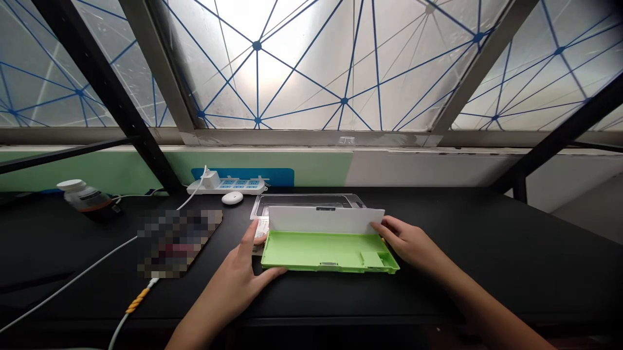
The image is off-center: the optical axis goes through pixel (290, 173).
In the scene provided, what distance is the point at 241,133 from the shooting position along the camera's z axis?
50.8 centimetres

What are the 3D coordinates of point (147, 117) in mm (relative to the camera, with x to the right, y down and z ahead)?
(-476, -248, 509)

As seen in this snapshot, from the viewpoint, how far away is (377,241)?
30.3cm

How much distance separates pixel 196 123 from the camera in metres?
0.48

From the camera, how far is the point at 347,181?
0.56 meters

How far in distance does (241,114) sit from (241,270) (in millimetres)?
504

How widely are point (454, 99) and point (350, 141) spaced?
338mm

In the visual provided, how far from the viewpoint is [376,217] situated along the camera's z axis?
304mm

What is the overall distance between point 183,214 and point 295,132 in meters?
0.47

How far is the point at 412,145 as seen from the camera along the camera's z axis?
54.1 centimetres

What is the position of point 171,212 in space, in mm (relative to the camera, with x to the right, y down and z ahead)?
(-315, 135, 405)

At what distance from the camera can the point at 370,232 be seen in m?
0.31

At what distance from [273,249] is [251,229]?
0.08 metres

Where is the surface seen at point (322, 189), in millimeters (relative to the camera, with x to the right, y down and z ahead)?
(123, 81, 603)

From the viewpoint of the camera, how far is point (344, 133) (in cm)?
51.6

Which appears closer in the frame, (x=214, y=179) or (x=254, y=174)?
(x=214, y=179)

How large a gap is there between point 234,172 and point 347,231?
1.341ft

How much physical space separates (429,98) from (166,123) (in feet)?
2.77

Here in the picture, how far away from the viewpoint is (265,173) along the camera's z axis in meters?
0.54
